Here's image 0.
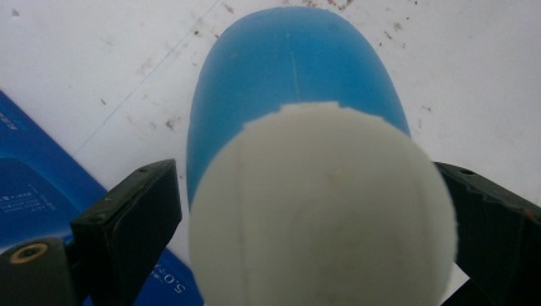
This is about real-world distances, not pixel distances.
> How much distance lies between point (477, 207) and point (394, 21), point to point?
about 7.4 in
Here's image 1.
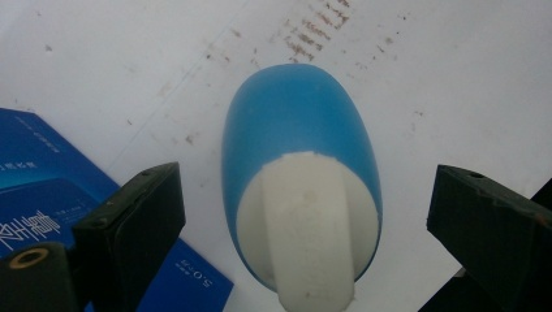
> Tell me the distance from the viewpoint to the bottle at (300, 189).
about 2.4 in
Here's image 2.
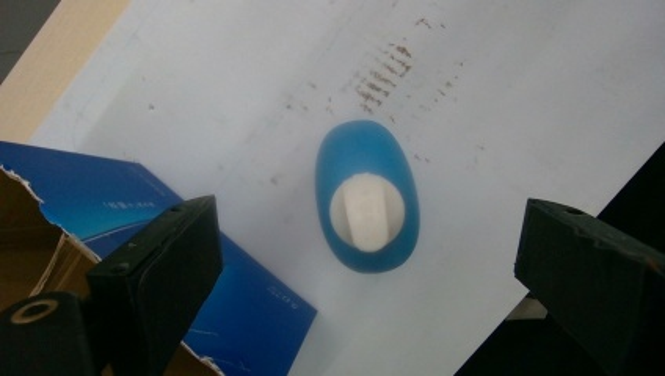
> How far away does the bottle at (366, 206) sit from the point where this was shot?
about 5.5 in
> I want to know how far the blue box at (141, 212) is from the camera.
about 10.7 in
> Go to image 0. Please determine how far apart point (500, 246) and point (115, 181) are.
about 9.5 in
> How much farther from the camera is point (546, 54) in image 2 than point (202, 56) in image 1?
2.6 in
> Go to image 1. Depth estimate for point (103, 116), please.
about 10.1 in
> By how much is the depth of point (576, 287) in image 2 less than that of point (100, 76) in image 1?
7.1 in
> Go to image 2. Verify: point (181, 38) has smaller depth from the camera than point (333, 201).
no
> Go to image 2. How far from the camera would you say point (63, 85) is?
about 14.9 in
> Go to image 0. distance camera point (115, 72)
about 8.7 in
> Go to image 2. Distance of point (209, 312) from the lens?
about 8.7 in
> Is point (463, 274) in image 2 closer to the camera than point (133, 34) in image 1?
no
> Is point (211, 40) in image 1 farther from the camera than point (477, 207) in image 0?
yes
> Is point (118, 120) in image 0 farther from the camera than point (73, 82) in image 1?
no
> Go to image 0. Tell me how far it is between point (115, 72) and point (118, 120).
about 1.5 in
